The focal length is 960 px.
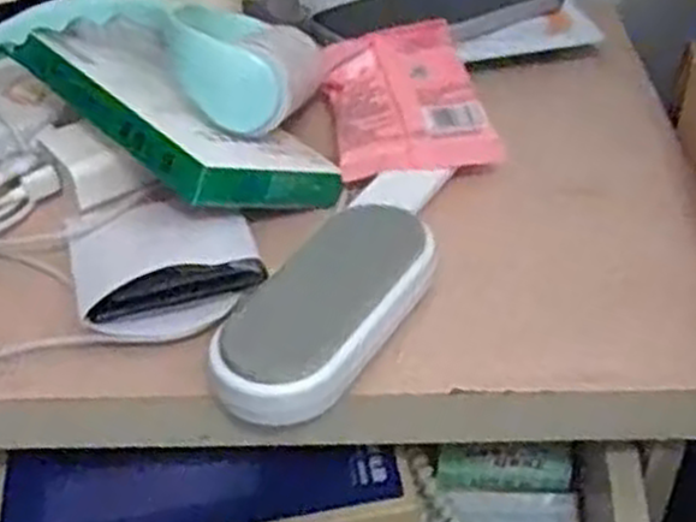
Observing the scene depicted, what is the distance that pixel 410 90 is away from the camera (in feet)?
1.62

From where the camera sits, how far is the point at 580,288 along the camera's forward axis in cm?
42.3

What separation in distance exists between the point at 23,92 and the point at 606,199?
0.32 metres

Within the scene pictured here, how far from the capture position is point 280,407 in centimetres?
34.9

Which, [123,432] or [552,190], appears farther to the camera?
[552,190]

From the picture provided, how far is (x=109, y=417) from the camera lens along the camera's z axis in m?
0.39

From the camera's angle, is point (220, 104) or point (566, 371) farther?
point (220, 104)

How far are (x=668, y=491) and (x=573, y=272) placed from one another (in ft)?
0.38

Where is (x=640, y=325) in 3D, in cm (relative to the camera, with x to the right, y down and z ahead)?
(12.3, 2.7, 40.1)

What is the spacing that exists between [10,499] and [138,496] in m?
0.06

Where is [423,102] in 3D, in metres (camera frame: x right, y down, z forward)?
(0.039, -0.081, 0.489)

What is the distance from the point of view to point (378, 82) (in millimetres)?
504

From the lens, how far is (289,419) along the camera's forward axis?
35.1 cm

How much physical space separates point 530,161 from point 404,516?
19.0 centimetres

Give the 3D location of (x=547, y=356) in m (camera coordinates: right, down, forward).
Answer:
(0.082, 0.039, 0.390)

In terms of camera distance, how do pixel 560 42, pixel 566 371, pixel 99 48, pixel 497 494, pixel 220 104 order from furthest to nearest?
pixel 560 42, pixel 497 494, pixel 99 48, pixel 220 104, pixel 566 371

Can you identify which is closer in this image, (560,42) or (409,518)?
(409,518)

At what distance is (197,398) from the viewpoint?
388 millimetres

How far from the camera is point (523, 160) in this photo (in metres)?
0.50

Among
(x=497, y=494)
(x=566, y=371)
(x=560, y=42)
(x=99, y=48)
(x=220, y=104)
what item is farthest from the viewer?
(x=560, y=42)

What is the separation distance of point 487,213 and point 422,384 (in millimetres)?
119

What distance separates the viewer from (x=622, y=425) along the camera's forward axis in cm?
38.4

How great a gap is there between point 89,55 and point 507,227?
0.718 ft
